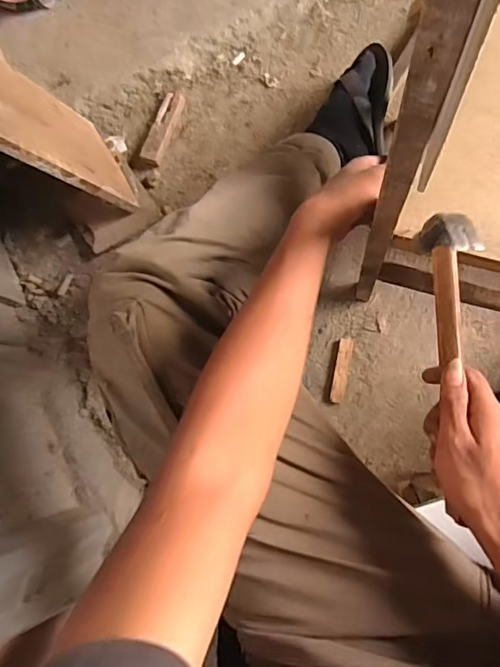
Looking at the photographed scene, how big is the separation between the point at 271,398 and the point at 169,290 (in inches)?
6.35

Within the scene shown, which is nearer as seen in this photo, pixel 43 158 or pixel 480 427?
pixel 480 427

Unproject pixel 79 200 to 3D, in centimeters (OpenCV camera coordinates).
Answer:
(-27.2, -22.0, 84.8)

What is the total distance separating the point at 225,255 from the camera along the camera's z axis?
1.807 feet

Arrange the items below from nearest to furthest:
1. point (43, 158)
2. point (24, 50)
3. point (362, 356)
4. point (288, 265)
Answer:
point (288, 265) → point (43, 158) → point (362, 356) → point (24, 50)

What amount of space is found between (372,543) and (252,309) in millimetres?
211

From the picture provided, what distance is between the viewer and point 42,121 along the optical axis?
67.1 cm

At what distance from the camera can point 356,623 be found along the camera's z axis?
411 millimetres

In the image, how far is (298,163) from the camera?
66.4 cm

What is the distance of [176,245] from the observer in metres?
0.53

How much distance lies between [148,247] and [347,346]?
38.3 centimetres

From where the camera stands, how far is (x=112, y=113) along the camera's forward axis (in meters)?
0.89

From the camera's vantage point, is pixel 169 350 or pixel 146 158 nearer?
pixel 169 350

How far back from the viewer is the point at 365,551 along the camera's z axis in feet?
1.37

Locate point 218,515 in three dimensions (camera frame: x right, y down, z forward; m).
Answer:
(-0.017, 0.104, 0.315)

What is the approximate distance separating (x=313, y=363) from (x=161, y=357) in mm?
374

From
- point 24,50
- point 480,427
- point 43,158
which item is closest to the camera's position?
point 480,427

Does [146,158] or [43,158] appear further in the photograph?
[146,158]

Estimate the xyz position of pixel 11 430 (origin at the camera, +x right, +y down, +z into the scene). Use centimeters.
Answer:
(-29.8, 11.8, 70.8)

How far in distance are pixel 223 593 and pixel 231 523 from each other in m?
0.04

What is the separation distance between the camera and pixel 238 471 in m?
0.34

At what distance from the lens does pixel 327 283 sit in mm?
811

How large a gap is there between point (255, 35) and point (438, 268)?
67.2cm
